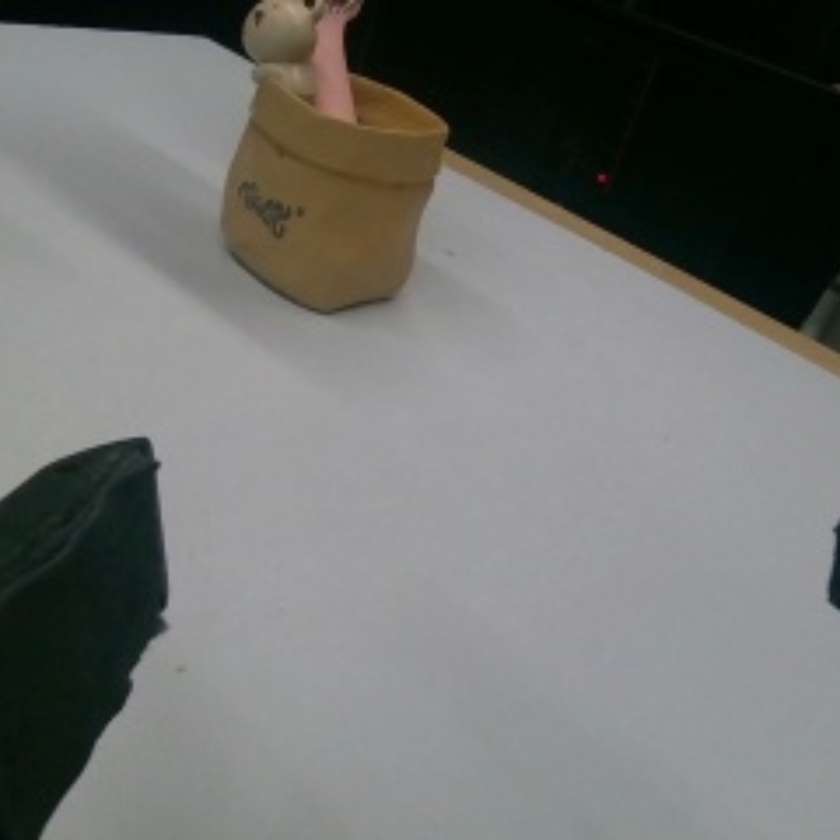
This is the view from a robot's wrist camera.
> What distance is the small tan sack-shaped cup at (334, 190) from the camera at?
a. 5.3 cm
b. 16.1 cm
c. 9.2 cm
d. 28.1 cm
d
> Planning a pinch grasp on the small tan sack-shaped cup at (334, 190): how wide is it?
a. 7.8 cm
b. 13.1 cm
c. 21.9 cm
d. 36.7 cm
a
